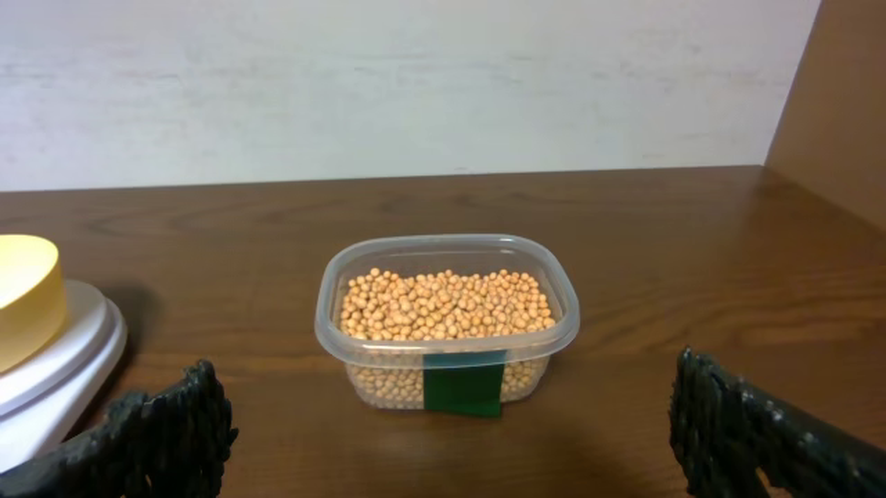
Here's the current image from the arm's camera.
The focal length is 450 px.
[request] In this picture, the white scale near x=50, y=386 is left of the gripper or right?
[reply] Looks like left.
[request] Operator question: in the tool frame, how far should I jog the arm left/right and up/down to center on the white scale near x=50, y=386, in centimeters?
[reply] The gripper should go 23.6 cm left and 11.8 cm down.
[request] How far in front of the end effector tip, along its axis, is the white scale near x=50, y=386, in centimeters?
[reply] The white scale near x=50, y=386: 13.6 cm.
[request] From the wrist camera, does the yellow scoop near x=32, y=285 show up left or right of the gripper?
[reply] Left, as far as I can tell.
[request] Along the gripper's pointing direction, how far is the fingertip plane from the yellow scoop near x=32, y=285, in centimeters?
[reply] About 15.8 cm.
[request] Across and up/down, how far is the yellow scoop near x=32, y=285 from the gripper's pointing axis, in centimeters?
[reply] Shift 24.3 cm left and 6.0 cm down.
